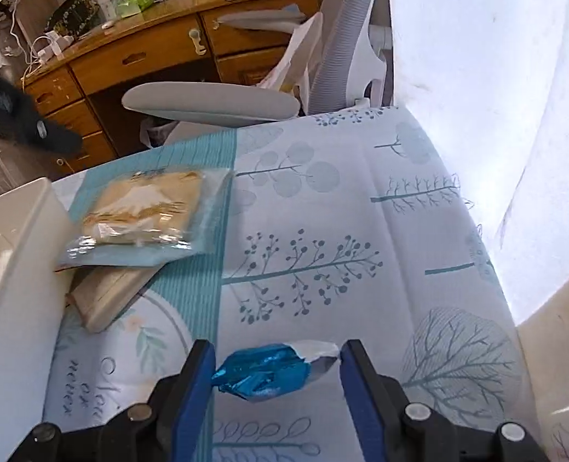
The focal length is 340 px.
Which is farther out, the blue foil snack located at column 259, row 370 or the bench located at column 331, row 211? the bench
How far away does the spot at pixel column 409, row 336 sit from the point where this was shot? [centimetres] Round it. 21 cm
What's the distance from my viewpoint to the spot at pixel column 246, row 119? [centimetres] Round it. 39 cm
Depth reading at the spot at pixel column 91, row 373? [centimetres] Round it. 23 cm
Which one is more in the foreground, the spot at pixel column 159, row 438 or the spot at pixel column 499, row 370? the spot at pixel column 159, row 438
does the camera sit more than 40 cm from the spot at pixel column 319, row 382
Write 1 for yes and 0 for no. 0
